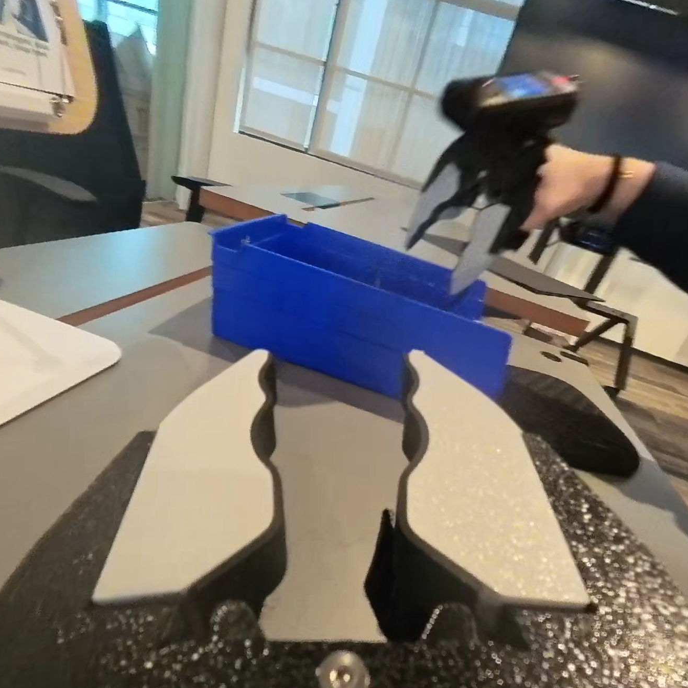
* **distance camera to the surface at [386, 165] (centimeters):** 399.8
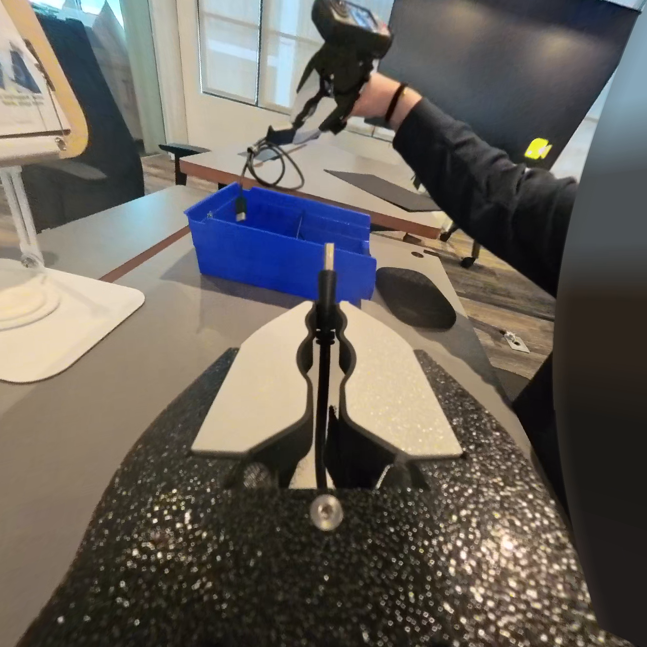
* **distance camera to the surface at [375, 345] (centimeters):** 9.7
